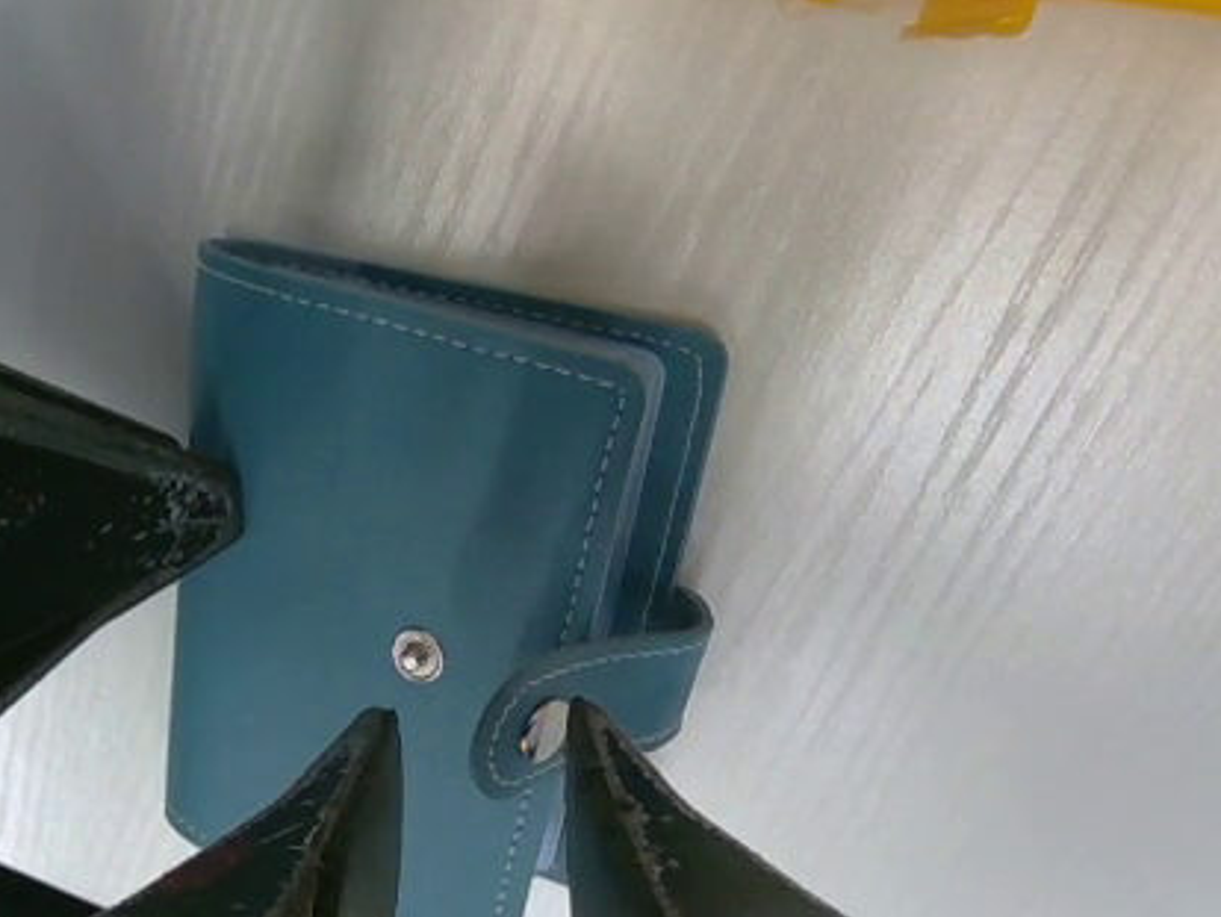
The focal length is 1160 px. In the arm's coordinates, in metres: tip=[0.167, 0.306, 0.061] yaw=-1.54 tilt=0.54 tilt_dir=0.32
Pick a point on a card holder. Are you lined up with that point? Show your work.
Card holder: pixel (470, 461)
Spot straight below the gripper: (506, 670)
Gap right in the picture: about -0.007 m
Gap up in the picture: about 0.027 m
Picture right, in the arm's axes = (cos(yaw), sin(yaw)) = (cos(-1.54), sin(-1.54)) = (0.031, -1.000)
Picture up, in the arm's axes = (-sin(yaw), cos(yaw)) = (1.000, 0.031)
Move = gap right * picture right + gap up * picture up = -0.007 * (0.031, -1.000) + 0.027 * (1.000, 0.031) = (0.027, 0.008) m
Goal = tip + move = (0.167, 0.306) + (0.027, 0.008) = (0.194, 0.314) m
Length of the move = sqrt(0.027^2 + 0.008^2) = 0.028 m
Lined up (within 0.02 m)? 0.028 >= 0.02, so no
